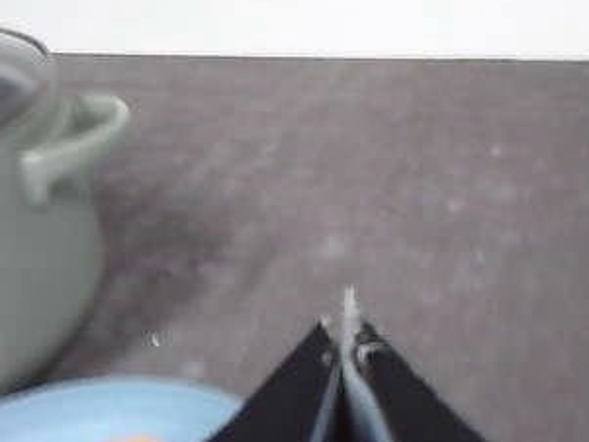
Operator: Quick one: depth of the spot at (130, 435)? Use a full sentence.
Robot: The distance from the camera to the spot at (130, 435) is 15.3 inches.
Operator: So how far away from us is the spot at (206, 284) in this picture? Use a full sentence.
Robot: The spot at (206, 284) appears at a camera distance of 20.0 inches.
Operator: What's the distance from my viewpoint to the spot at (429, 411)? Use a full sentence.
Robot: From the lens, the spot at (429, 411) is about 3.9 inches away.
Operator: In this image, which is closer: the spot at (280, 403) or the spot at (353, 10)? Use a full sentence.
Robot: Of the spot at (280, 403) and the spot at (353, 10), nearest the camera position is the spot at (280, 403).
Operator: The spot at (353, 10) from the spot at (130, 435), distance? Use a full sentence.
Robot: The distance from the spot at (353, 10) to the spot at (130, 435) is 20.6 inches.
